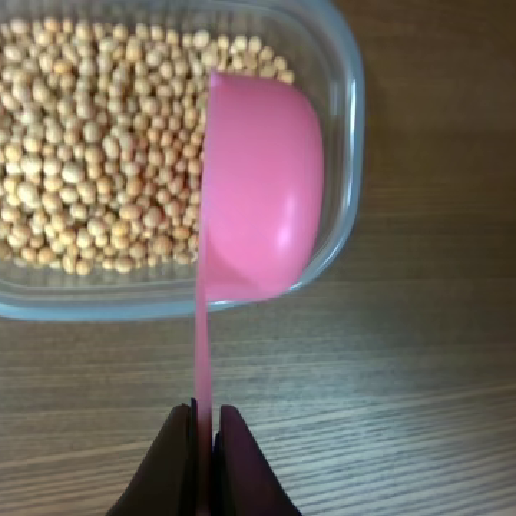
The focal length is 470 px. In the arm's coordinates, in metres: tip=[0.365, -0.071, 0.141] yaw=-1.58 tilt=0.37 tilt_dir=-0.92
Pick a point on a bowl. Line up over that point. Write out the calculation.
Bowl: pixel (301, 26)
Where the gripper would land: (142, 311)
Offset right in the image ≈ 0.063 m
Offset up in the image ≈ 0.103 m
Image right, in the arm's axes = (cos(yaw), sin(yaw)) = (cos(-1.58), sin(-1.58)) = (-0.009, -1.000)
Image up, in the arm's axes = (-sin(yaw), cos(yaw)) = (1.000, -0.009)
Move = offset right * image right + offset up * image up = 0.063 * (-0.009, -1.000) + 0.103 * (1.000, -0.009) = (0.102, -0.064) m
Goal = tip + move = (0.365, -0.071) + (0.102, -0.064) = (0.467, -0.135) m
Distance to move = sqrt(0.102^2 + (-0.064)^2) = 0.120 m
Lined up to begin with (within 0.02 m)? 0.120 >= 0.02, so no
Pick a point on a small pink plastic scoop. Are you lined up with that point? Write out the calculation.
Small pink plastic scoop: pixel (263, 179)
Where the gripper would land: (142, 311)
Offset right in the image ≈ 0.022 m
Offset up in the image ≈ 0.048 m
Image right, in the arm's axes = (cos(yaw), sin(yaw)) = (cos(-1.58), sin(-1.58)) = (-0.009, -1.000)
Image up, in the arm's axes = (-sin(yaw), cos(yaw)) = (1.000, -0.009)
Move = offset right * image right + offset up * image up = 0.022 * (-0.009, -1.000) + 0.048 * (1.000, -0.009) = (0.048, -0.022) m
Goal = tip + move = (0.365, -0.071) + (0.048, -0.022) = (0.413, -0.093) m
Distance to move = sqrt(0.048^2 + (-0.022)^2) = 0.053 m
Lined up (within 0.02 m)? 0.053 >= 0.02, so no
